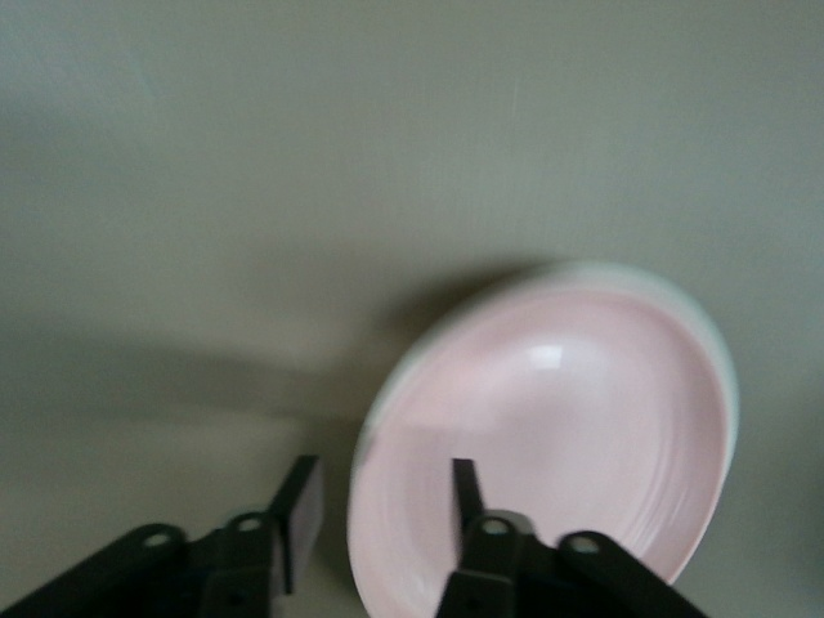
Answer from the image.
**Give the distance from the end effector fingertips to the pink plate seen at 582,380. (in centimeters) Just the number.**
11.2

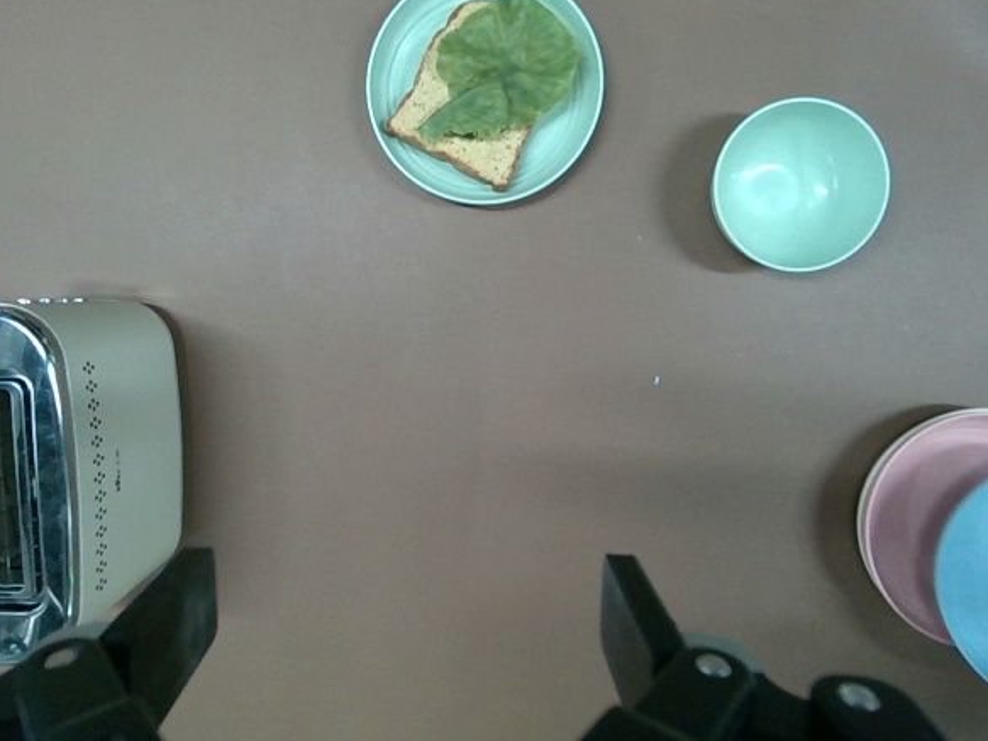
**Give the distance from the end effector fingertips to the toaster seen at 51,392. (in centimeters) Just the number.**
37.1

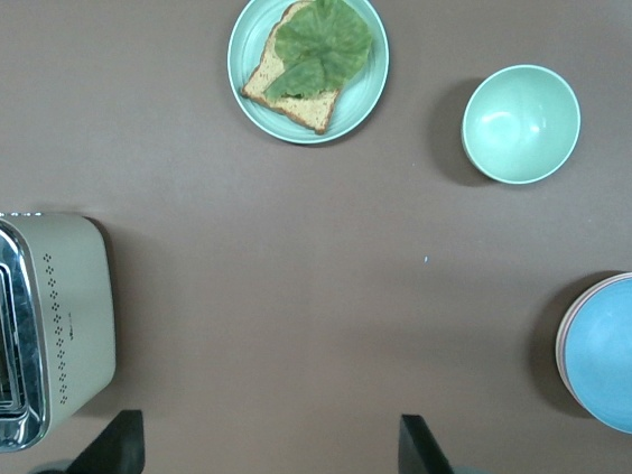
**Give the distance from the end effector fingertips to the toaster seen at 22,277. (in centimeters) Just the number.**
37.7

